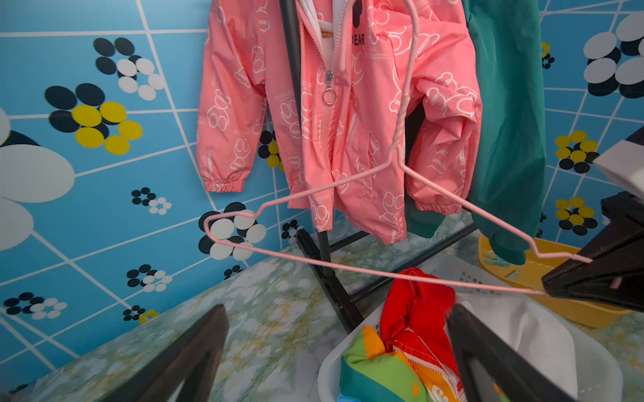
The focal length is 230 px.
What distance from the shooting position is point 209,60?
38.4 centimetres

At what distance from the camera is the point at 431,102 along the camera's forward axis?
0.886ft

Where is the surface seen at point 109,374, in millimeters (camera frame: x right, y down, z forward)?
(-425, 330, 428)

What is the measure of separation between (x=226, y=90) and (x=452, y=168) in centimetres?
39.5

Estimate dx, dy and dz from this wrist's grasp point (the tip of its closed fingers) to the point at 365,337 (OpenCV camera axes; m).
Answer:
(0.049, 0.162, 0.247)

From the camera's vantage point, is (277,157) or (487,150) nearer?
(487,150)

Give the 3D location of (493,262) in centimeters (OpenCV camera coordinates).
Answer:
(41.1, 17.7, 57.7)

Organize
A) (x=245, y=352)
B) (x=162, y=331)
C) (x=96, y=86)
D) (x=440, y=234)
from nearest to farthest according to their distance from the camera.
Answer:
(x=96, y=86), (x=245, y=352), (x=162, y=331), (x=440, y=234)

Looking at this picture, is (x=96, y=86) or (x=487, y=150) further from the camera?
(x=96, y=86)

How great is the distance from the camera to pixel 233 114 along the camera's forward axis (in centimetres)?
42.1

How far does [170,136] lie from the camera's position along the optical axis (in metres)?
0.444

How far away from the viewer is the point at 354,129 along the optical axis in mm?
350

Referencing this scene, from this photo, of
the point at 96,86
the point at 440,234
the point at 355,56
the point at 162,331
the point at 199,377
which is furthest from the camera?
the point at 440,234

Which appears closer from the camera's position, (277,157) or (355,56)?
(355,56)

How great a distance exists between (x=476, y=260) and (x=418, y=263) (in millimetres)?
163

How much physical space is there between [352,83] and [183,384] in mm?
328

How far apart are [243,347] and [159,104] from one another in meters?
0.472

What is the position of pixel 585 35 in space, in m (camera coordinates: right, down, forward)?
(0.556, -0.316, 0.492)

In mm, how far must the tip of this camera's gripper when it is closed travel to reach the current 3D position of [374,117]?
261

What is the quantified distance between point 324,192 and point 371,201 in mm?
81

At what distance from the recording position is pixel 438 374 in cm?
32.2

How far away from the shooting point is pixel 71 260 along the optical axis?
0.421m

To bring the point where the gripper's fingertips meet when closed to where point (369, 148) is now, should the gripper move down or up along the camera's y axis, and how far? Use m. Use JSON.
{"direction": "up", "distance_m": 0.108}

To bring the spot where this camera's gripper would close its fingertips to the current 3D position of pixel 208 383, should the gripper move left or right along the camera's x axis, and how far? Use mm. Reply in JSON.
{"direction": "left", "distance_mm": 47}

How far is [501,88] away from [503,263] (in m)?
0.453

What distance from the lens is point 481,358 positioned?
7.4 centimetres

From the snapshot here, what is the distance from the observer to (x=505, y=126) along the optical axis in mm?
317
